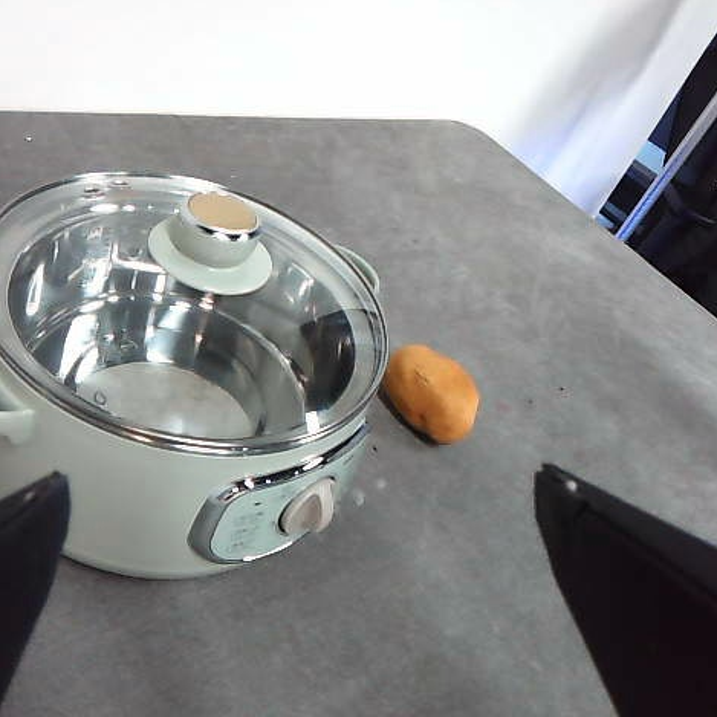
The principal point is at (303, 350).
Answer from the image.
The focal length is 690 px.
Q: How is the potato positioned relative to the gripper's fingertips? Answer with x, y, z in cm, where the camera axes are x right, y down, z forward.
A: (10.5, 0.6, 42.7)
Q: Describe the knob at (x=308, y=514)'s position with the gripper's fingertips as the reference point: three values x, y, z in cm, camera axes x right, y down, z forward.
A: (0.3, 6.2, 24.6)
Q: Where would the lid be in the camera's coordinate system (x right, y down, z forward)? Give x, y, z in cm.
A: (-9.7, -3.1, 49.6)
